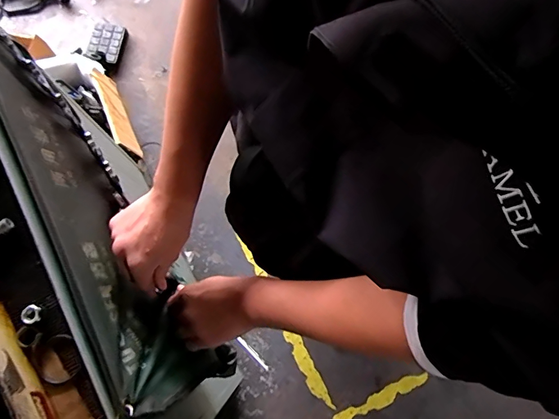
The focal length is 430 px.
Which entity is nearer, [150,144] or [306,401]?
[306,401]

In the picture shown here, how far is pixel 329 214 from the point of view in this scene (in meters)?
0.303

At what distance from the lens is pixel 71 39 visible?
64.78 inches

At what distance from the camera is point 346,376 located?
1.323 metres

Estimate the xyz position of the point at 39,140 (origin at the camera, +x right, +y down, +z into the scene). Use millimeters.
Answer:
(-296, -86, 527)

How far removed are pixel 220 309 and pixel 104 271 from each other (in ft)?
0.457

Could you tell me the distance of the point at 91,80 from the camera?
4.367ft

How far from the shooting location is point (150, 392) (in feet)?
1.458

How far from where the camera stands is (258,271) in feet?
4.674

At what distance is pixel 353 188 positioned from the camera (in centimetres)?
29.1

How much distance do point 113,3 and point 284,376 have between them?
1.520m

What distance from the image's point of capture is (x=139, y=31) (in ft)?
5.360

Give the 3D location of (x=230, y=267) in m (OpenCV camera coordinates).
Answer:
(-0.165, 0.195, 1.447)

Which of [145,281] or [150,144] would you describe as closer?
[145,281]

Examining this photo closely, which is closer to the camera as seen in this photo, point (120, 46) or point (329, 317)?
point (329, 317)

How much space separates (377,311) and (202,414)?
0.408m

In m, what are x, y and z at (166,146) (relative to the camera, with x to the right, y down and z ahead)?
(-0.118, -0.066, 0.446)

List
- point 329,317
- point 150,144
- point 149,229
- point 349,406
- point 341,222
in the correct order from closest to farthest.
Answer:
point 341,222 < point 329,317 < point 149,229 < point 349,406 < point 150,144

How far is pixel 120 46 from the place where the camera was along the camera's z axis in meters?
1.586

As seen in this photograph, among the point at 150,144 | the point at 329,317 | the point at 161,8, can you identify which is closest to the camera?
the point at 329,317

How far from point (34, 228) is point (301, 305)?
281 millimetres

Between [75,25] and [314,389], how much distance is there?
63.44 inches

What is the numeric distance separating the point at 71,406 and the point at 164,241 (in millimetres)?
180
